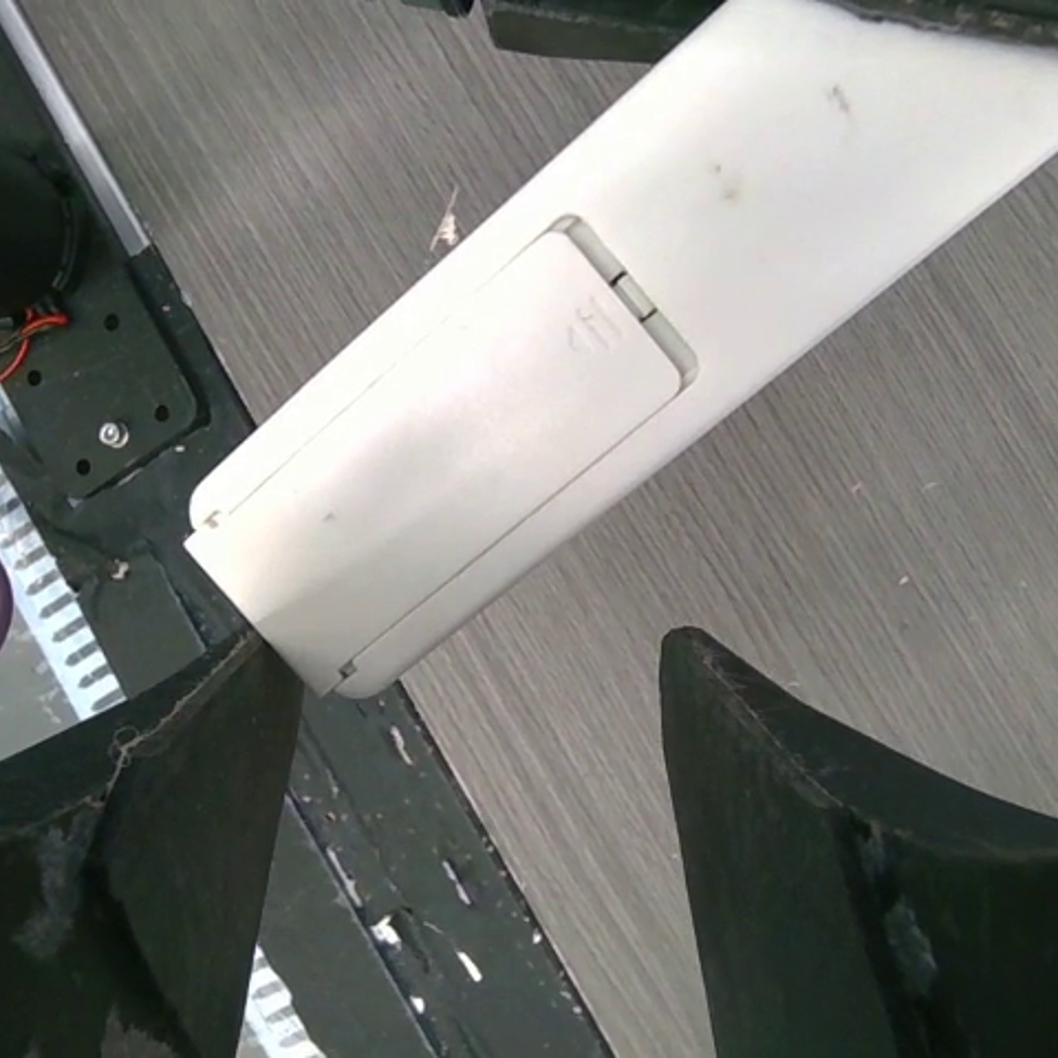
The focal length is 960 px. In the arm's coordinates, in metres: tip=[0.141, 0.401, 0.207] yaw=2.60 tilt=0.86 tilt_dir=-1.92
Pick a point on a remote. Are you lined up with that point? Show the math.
Remote: pixel (616, 331)
Where the gripper would land if lowered vertically: (477, 640)
Gap right in the picture ≈ 0.024 m
Gap up in the picture ≈ 0.041 m
Picture right, in the arm's axes = (cos(yaw), sin(yaw)) = (cos(2.60), sin(2.60)) = (-0.857, 0.516)
Picture up, in the arm's axes = (-sin(yaw), cos(yaw)) = (-0.516, -0.857)
Move = gap right × picture right + gap up × picture up = 0.024 × (-0.857, 0.516) + 0.041 × (-0.516, -0.857) = (-0.042, -0.023) m
New position = tip + move = (0.141, 0.401) + (-0.042, -0.023) = (0.099, 0.378) m
Distance to move = √((-0.042)² + (-0.023)²) = 0.048 m
Lined up (within 0.02 m)? 0.048 ≥ 0.02, so no
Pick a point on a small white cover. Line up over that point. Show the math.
Small white cover: pixel (441, 452)
Where the gripper would land if lowered vertically: (477, 640)
Gap right in the picture ≈ 0.003 m
Gap up in the picture ≈ 0.028 m
Picture right, in the arm's axes = (cos(yaw), sin(yaw)) = (cos(2.60), sin(2.60)) = (-0.857, 0.516)
Picture up, in the arm's axes = (-sin(yaw), cos(yaw)) = (-0.516, -0.857)
Move = gap right × picture right + gap up × picture up = 0.003 × (-0.857, 0.516) + 0.028 × (-0.516, -0.857) = (-0.017, -0.022) m
New position = tip + move = (0.141, 0.401) + (-0.017, -0.022) = (0.124, 0.379) m
Distance to move = √((-0.017)² + (-0.022)²) = 0.028 m
Lined up to begin with (within 0.02 m)? 0.028 ≥ 0.02, so no
